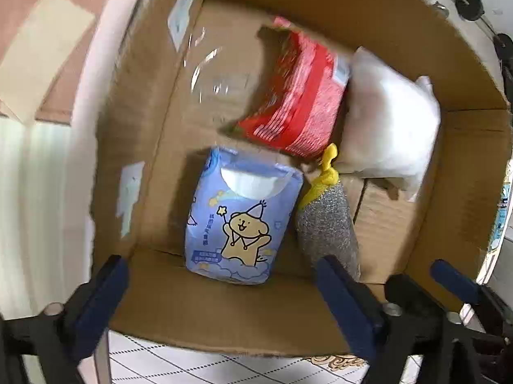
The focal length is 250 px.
Operator: From the camera's view, the white plastic-wrapped pillow pack at pixel (393, 116) is on which side of the blue tissue pack at pixel (243, 202): left or right?
Robot: right
Operator: To separate the white plastic-wrapped pillow pack at pixel (393, 116) from the beige card at pixel (54, 26) by inserting the gripper between them, on which side of the white plastic-wrapped pillow pack at pixel (393, 116) does it enter in the image, left or right?
Robot: left
Operator: Is a rightward move in the image the correct choice for getting from the blue tissue pack at pixel (243, 202) to the beige card at pixel (54, 26)?
Robot: no
Operator: Calling sorted(objects, key=lambda o: o.y) on pixel coordinates with y pointing down, which is first, the white plastic-wrapped pillow pack at pixel (393, 116) or the beige card at pixel (54, 26)?
Robot: the beige card
